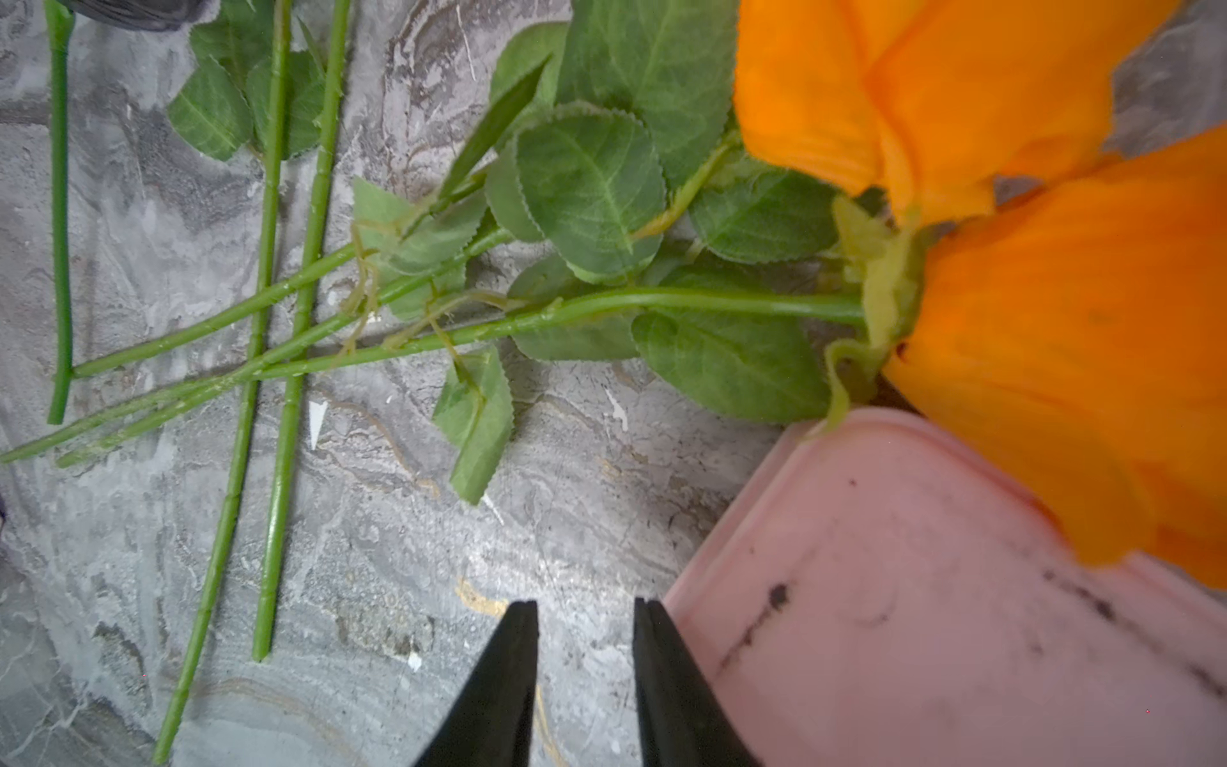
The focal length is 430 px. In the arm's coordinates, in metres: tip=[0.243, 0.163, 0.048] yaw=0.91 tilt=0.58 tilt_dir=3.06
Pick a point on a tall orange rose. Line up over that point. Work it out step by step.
Tall orange rose: at (1063, 355)
Spot straight below the gripper: (635, 555)
Offset right in the image ≈ 0.074 m
Offset up in the image ≈ 0.053 m
Image right, in the arm's axes = (cos(yaw), sin(yaw)) = (cos(0.91), sin(0.91)) = (0.614, 0.790)
Image up, in the arm's axes = (-sin(yaw), cos(yaw)) = (-0.790, 0.614)
Move = offset right × image right + offset up × image up = 0.074 × (0.614, 0.790) + 0.053 × (-0.790, 0.614) = (0.004, 0.091) m
New position = tip + move = (0.243, 0.163) + (0.004, 0.091) = (0.247, 0.254) m
Distance to move = √(0.004² + 0.091²) = 0.091 m
Lined up before moving (within 0.02 m)? 0.091 ≥ 0.02, so no
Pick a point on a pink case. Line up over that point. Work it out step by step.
Pink case: at (896, 624)
Spot straight below the gripper: (635, 555)
Offset right in the image ≈ 0.061 m
Offset up in the image ≈ 0.005 m (measured parallel to the ground, though from here the point appears below the landing spot)
Image right, in the arm's axes = (cos(yaw), sin(yaw)) = (cos(0.91), sin(0.91)) = (0.614, 0.790)
Image up, in the arm's axes = (-sin(yaw), cos(yaw)) = (-0.790, 0.614)
Move = offset right × image right + offset up × image up = 0.061 × (0.614, 0.790) + 0.005 × (-0.790, 0.614) = (0.034, 0.051) m
New position = tip + move = (0.243, 0.163) + (0.034, 0.051) = (0.277, 0.214) m
Distance to move = √(0.034² + 0.051²) = 0.061 m
Lined up before moving (within 0.02 m)? 0.061 ≥ 0.02, so no
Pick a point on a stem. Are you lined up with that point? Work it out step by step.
Stem: at (291, 411)
Spot straight below the gripper: (635, 555)
Offset right in the image ≈ -0.140 m
Offset up in the image ≈ 0.038 m
Image right, in the arm's axes = (cos(yaw), sin(yaw)) = (cos(0.91), sin(0.91)) = (0.614, 0.790)
Image up, in the arm's axes = (-sin(yaw), cos(yaw)) = (-0.790, 0.614)
Move = offset right × image right + offset up × image up = -0.140 × (0.614, 0.790) + 0.038 × (-0.790, 0.614) = (-0.116, -0.087) m
New position = tip + move = (0.243, 0.163) + (-0.116, -0.087) = (0.127, 0.076) m
Distance to move = √((-0.116)² + (-0.087)²) = 0.145 m
Lined up (within 0.02 m)? 0.145 ≥ 0.02, so no
